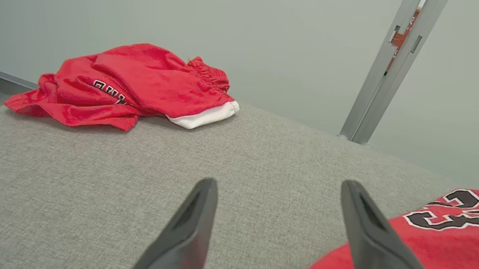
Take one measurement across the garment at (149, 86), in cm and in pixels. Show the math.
Real span ≈ 23.6 cm
Opposite edges: (33, 90), (228, 84)
Span in pixels = √((228 - 33)² + (90 - 84)²) = 195 px
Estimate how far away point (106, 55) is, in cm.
35.7
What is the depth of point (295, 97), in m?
0.733
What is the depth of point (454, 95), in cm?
66.4
